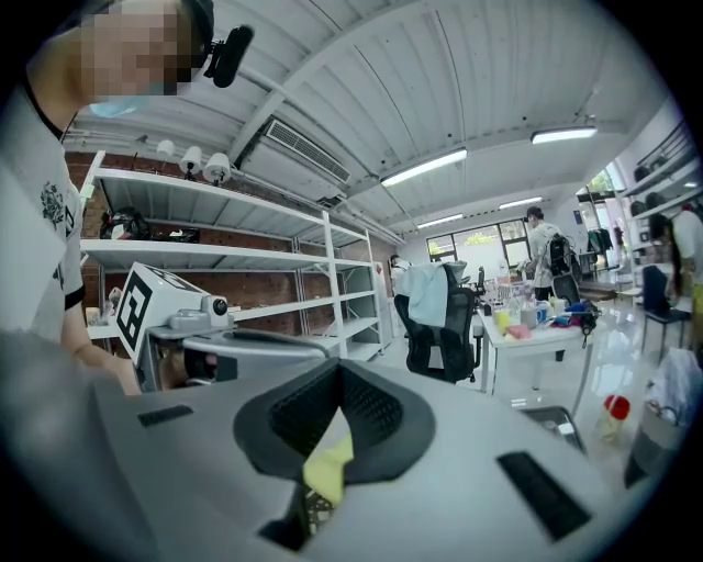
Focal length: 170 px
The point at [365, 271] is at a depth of 9 feet.
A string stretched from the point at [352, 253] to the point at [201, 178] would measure 9 feet.
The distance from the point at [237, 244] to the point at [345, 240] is 5 feet.
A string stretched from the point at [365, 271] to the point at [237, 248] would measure 7 feet.
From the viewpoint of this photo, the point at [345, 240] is 8 feet away.
